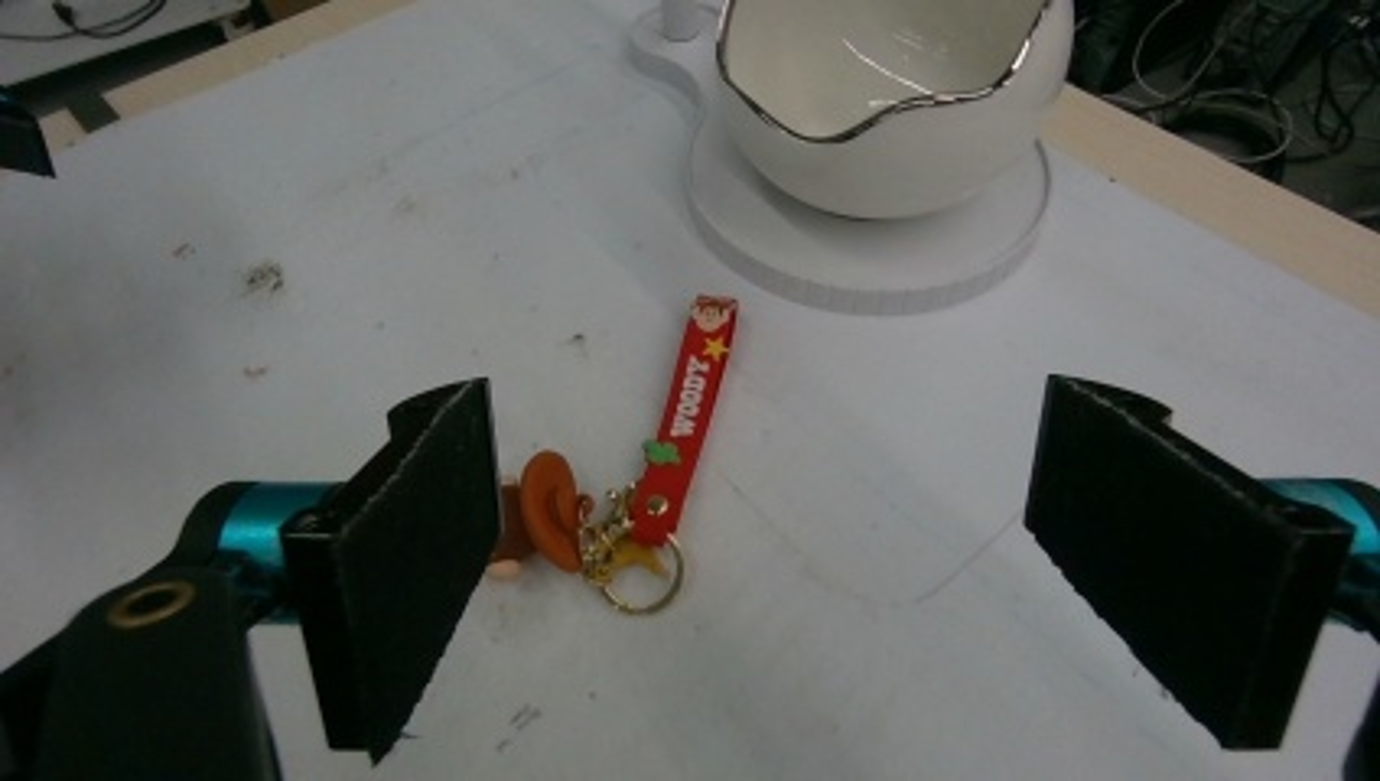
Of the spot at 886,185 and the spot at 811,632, the spot at 886,185 is higher.
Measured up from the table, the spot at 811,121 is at 2 cm.
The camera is 23 cm above the table.
